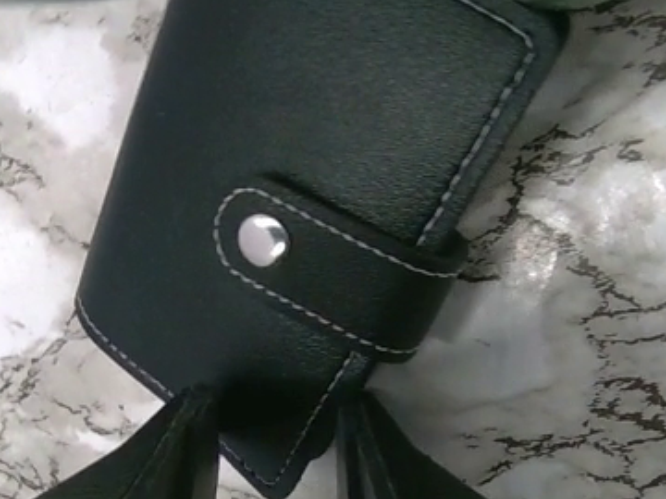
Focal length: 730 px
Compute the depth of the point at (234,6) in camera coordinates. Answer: About 12.6 centimetres
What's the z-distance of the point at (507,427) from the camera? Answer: About 13.5 centimetres
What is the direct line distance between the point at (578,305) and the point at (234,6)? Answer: About 7.8 centimetres
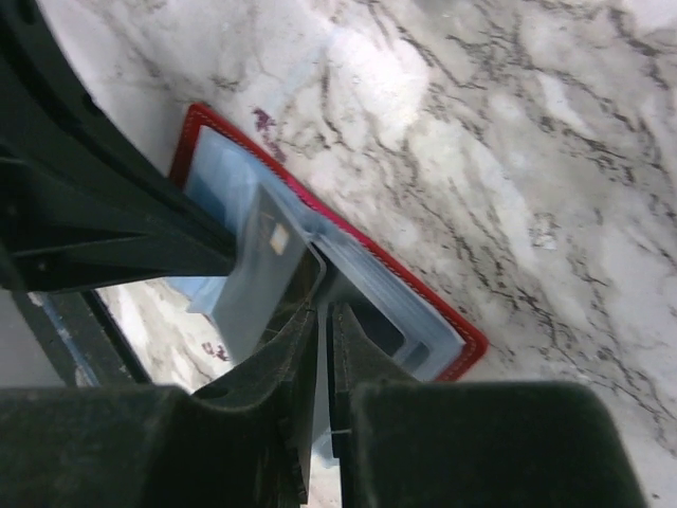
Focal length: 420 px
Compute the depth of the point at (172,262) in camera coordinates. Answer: About 17.7 centimetres
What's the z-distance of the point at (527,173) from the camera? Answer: About 12.4 centimetres
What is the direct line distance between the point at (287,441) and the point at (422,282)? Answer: About 9.7 centimetres
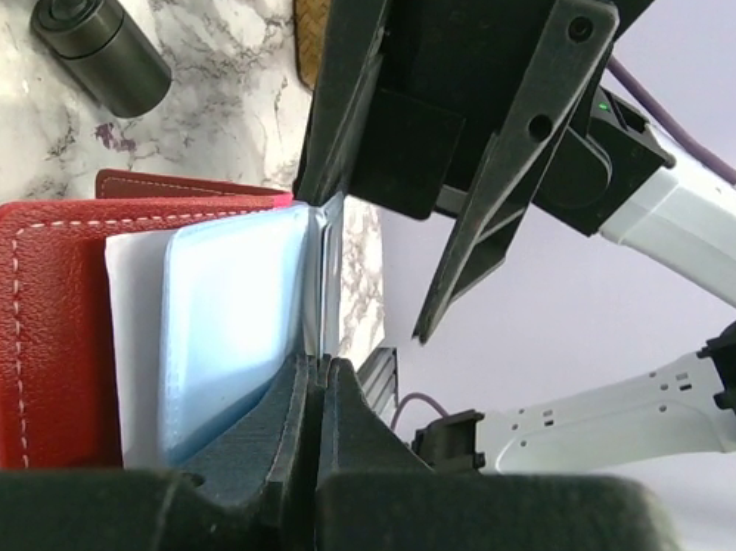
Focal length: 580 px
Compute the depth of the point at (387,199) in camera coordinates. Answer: About 25.3 centimetres
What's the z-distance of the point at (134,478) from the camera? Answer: About 3.3 centimetres
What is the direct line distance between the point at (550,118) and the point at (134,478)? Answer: About 19.0 centimetres
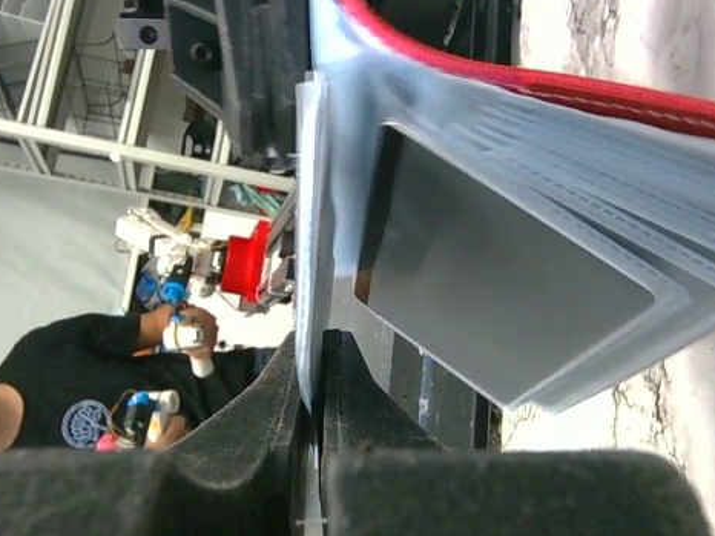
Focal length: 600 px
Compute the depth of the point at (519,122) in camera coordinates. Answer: About 9.8 centimetres
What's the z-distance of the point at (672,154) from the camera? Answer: About 9.6 centimetres
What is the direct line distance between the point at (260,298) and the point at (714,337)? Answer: About 93.9 centimetres
